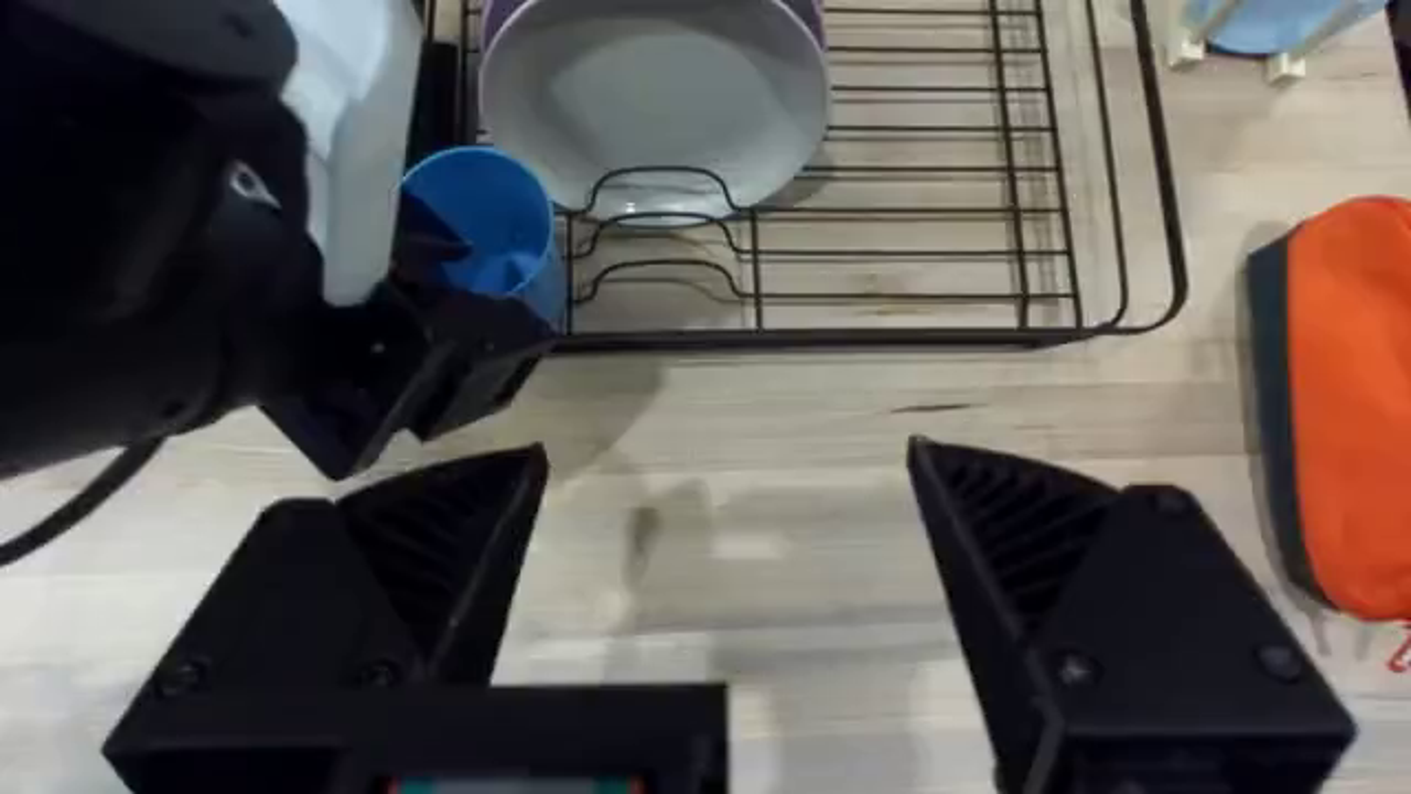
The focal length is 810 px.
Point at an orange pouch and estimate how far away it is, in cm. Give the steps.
Position in the image: (1345, 420)
Endpoints: (1327, 210), (1327, 607)
Size in pixels = 607 − 210 = 397 px
Actual size ≈ 22.0 cm
Distance = focal length × actual size ÷ size in pixels = 810 × 22.0 ÷ 397 = 44.9 cm
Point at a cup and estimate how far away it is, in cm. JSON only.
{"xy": [479, 221], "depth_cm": 41.9}
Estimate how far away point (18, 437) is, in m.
0.147
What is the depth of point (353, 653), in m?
0.111
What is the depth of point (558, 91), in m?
0.411
